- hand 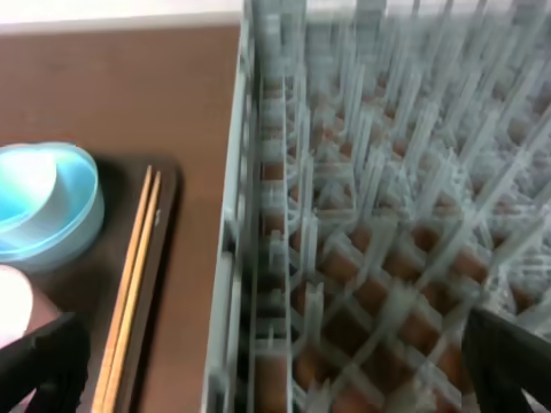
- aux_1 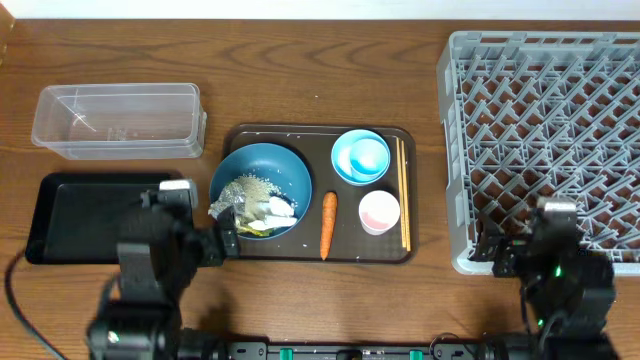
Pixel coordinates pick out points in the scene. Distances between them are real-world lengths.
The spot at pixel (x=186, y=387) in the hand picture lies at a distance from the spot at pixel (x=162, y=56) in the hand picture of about 16.8 in.
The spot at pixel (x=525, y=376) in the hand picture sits 2.8 in from the camera.
